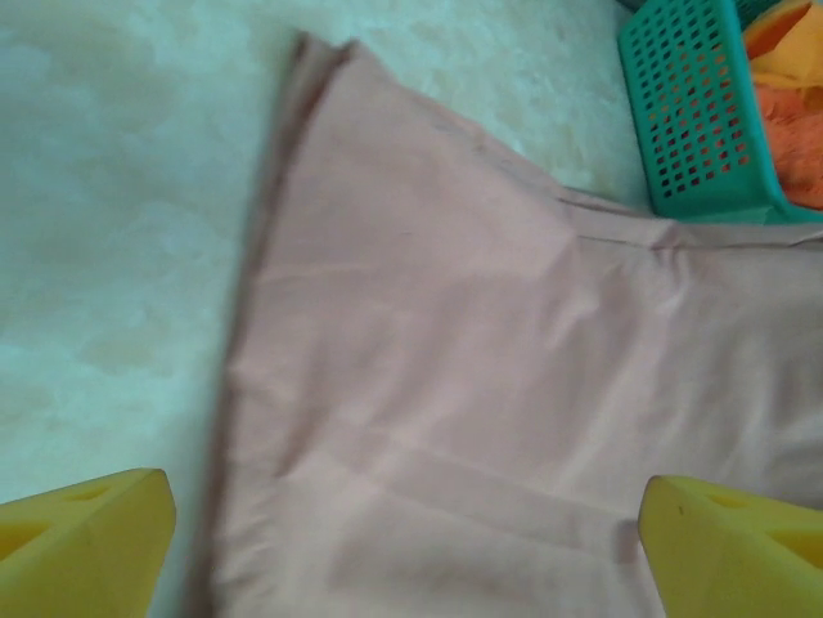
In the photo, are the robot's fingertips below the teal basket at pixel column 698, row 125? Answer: yes
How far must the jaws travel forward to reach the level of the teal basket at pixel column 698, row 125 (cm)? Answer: 37.2
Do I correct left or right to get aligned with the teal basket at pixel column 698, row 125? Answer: right
